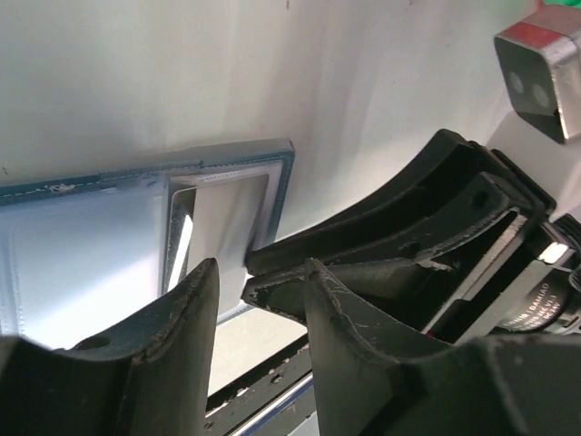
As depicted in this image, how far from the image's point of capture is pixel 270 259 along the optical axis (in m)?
0.204

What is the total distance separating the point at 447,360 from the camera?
0.041 meters

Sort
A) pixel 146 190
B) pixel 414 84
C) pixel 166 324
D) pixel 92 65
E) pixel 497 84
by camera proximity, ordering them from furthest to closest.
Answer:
pixel 497 84
pixel 414 84
pixel 146 190
pixel 92 65
pixel 166 324

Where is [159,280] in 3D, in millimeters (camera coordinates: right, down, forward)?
(-57, 27, 167)

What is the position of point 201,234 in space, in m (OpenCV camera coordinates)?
(-0.041, 0.008, 0.178)

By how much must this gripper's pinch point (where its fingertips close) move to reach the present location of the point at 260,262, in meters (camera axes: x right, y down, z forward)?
(-0.005, 0.005, 0.057)

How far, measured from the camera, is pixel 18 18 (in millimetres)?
99

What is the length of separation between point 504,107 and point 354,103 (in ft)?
1.047

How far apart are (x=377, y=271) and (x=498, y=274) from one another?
0.050m

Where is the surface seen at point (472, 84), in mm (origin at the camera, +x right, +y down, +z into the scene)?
(163, -121, 362)

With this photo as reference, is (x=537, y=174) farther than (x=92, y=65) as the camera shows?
Yes

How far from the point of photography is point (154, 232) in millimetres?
154

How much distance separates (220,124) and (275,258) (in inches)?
2.95

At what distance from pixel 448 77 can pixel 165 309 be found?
1.004 feet

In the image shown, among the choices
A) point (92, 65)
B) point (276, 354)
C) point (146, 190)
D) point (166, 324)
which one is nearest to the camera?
point (166, 324)

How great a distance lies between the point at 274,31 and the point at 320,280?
0.368 ft

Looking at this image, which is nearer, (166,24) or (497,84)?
(166,24)

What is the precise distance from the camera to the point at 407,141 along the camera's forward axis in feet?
1.026

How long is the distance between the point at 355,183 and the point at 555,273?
13.1 cm

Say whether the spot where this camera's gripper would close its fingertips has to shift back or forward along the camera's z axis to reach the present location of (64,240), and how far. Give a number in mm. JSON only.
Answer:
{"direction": "back", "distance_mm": 25}

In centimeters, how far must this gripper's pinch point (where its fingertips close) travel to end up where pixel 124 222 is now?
5.3

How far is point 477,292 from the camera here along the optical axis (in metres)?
0.173

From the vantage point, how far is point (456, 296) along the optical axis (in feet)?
0.566

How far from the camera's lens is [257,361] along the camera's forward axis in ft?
0.929

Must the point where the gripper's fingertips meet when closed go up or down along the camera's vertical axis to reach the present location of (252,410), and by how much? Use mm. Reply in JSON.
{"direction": "down", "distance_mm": 136}

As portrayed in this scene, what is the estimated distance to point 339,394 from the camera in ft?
0.257

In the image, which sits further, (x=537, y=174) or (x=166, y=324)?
(x=537, y=174)
